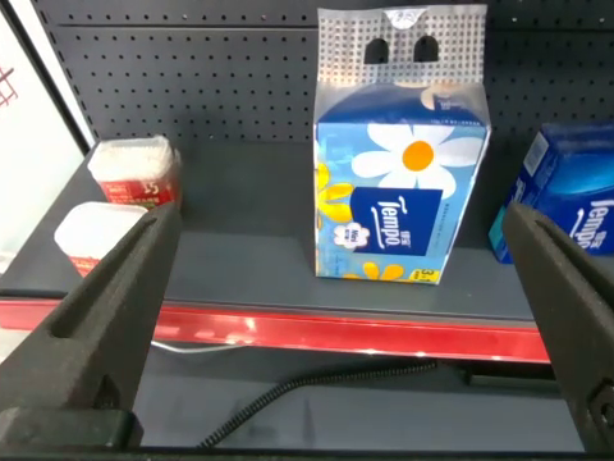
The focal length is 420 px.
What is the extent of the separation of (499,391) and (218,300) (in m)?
0.596

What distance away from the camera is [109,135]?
0.663 m

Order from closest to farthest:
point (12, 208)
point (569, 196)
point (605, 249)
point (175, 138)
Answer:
point (569, 196) → point (605, 249) → point (175, 138) → point (12, 208)

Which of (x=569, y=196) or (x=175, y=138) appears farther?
(x=175, y=138)

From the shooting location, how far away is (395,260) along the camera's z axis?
431mm

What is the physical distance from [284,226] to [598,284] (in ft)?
1.440

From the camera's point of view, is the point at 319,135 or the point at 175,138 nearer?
the point at 319,135

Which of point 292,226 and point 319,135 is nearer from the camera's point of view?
point 319,135

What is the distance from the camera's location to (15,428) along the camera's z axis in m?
0.061

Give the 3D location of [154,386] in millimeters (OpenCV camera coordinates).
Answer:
(-292, 297, 802)

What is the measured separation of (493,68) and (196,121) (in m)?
0.415

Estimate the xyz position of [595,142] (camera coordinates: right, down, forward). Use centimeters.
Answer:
(26.2, -8.0, 38.0)

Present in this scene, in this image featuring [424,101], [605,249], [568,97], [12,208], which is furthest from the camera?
[12,208]

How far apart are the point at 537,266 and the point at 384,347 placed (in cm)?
35.5

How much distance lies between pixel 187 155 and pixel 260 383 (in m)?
0.445

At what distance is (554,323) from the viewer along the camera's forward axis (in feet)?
0.338

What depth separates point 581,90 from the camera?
1.777ft

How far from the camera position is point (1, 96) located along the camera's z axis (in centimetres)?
54.3

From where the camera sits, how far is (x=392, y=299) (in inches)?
17.67

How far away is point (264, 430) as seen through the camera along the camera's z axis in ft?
2.431

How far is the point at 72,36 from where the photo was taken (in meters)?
0.550

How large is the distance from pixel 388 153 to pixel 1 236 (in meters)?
1.233

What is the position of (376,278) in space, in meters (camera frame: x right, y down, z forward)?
(0.076, 0.052, 0.456)
